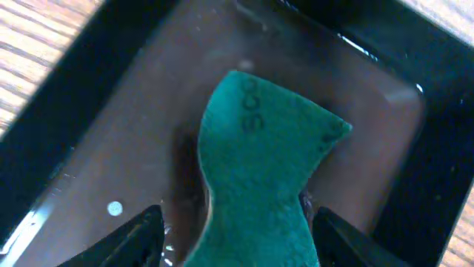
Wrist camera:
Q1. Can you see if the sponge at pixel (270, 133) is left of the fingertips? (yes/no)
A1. no

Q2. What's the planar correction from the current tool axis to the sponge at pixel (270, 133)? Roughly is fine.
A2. 2 centimeters right, 2 centimeters up.

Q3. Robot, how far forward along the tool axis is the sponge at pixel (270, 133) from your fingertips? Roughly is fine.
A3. 3 centimeters forward.

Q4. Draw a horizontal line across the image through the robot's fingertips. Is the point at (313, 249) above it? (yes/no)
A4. No.

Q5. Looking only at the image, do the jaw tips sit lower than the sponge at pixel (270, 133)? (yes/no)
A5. Yes.

